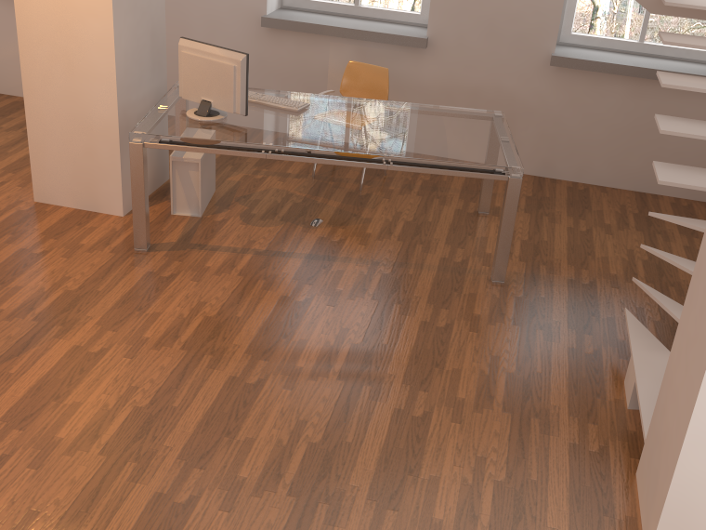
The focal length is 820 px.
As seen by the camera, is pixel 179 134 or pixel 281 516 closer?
pixel 281 516

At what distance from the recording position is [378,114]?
529 cm

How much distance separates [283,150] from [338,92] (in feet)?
7.23

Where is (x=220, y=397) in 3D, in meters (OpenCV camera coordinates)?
(-0.60, 0.60, 3.82)

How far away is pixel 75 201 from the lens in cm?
543

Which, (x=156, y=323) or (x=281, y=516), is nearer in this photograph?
(x=281, y=516)

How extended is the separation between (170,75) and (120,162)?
6.54 ft

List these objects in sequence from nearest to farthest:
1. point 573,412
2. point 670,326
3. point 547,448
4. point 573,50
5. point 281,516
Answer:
point 281,516 < point 547,448 < point 573,412 < point 670,326 < point 573,50

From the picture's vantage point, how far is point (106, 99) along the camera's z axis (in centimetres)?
505

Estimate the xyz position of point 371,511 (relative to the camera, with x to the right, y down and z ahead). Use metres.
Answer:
(0.07, 0.96, 3.25)

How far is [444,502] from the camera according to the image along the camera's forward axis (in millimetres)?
3323

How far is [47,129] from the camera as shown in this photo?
5.24 meters

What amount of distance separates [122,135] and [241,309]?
4.94ft

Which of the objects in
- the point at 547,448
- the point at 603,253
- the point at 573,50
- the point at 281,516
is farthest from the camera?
the point at 573,50

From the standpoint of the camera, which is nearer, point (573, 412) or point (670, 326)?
point (573, 412)

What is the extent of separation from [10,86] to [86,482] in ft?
16.9

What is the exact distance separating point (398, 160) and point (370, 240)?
854mm

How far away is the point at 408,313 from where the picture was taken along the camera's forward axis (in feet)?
15.0

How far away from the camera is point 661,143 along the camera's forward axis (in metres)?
6.27

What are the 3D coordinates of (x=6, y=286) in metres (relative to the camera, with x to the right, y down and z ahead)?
(-1.87, 0.12, 4.54)

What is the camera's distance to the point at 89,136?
5.19 m

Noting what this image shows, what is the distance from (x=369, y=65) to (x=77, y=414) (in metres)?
3.49

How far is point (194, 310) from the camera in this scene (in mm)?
4461
